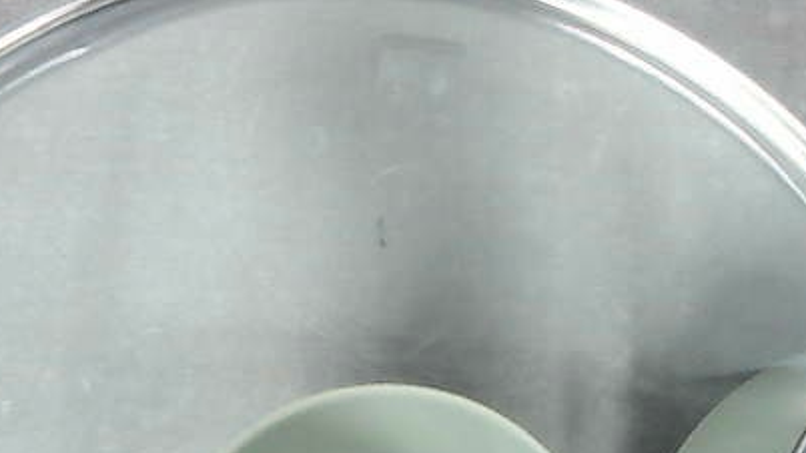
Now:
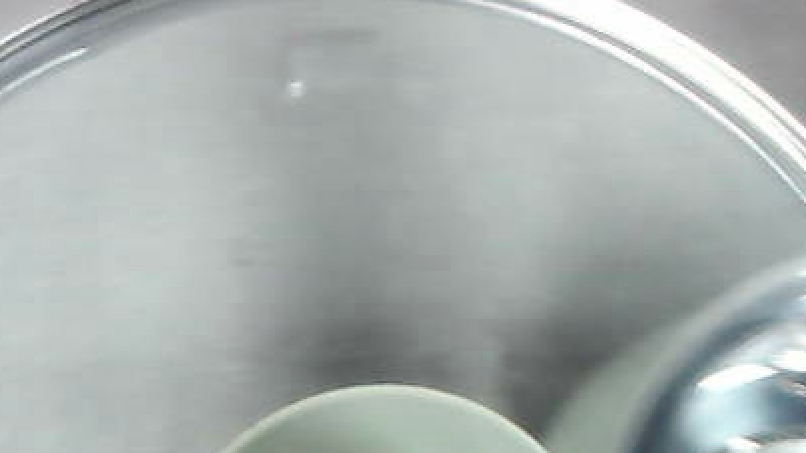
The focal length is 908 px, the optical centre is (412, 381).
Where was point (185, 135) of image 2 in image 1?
[332, 115]
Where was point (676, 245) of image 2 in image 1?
out of view
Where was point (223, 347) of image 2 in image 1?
[352, 327]
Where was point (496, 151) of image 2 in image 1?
[638, 157]
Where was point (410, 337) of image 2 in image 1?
[536, 335]
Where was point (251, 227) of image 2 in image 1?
[389, 212]
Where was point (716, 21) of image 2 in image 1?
out of view
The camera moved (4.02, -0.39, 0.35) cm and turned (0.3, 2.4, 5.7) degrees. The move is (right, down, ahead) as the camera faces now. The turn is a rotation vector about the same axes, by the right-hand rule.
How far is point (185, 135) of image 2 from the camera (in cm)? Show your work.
In image 1: (332, 115)
Lens distortion: small
Corrected for the turn = (332, 115) rotated by (-0.3, -2.4, -5.7) degrees = (268, 130)
Disparity in x = 268 - 185 = 83 px
Pixels from centre = 268 - 412 = -144 px
Depth = (focal length * move right - pixels from centre * move ahead) / disparity = (908 * 4.02 - (-144) * 0.35) / 83 = (3650.16 - (-50.4)) / 83 = 3700.56 / 83 = 44.6 cm
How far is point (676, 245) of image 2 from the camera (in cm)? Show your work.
In image 1: out of view, so can't triangulate
Depth by eye: about 46.0 cm
